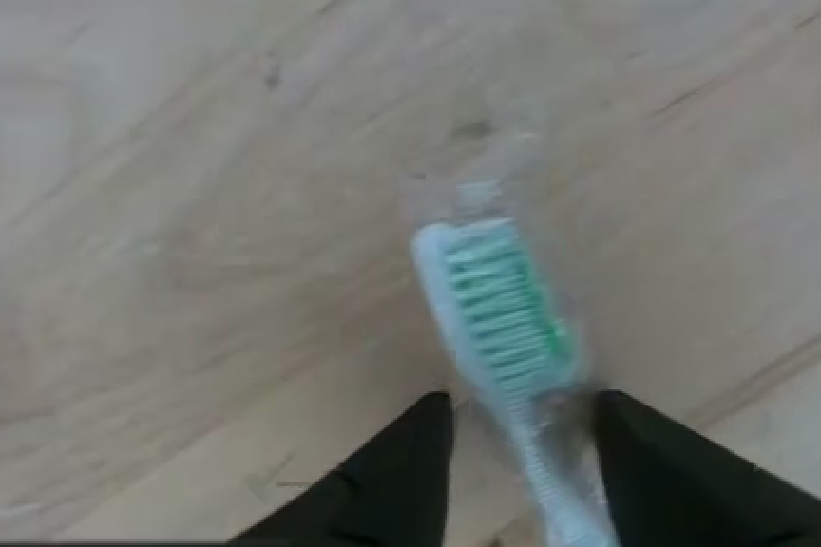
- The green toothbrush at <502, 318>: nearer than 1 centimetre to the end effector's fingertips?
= No.
